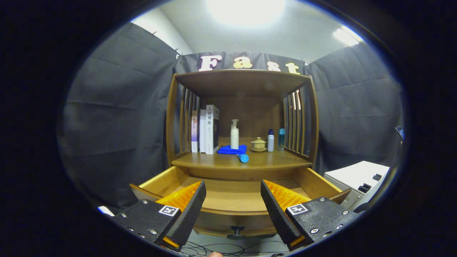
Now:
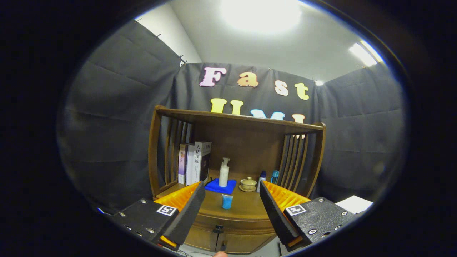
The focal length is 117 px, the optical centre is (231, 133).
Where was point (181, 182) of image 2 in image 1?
[195, 151]
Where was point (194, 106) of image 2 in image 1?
hidden
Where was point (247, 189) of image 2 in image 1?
[259, 148]
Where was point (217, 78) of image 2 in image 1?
[214, 64]
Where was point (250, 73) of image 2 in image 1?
[243, 57]
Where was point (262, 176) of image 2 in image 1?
[270, 133]
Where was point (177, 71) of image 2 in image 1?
[175, 62]
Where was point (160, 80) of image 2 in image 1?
[161, 70]
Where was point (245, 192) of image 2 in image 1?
[257, 152]
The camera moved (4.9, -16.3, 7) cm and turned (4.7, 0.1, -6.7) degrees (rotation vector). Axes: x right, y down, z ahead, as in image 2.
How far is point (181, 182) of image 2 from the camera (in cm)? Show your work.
Match in image 1: (195, 151)
Lens distortion: too large to triangulate
Depth ≈ 49.5 cm
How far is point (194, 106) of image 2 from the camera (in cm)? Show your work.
Match in image 1: hidden, so can't triangulate
Depth ≈ 105.4 cm
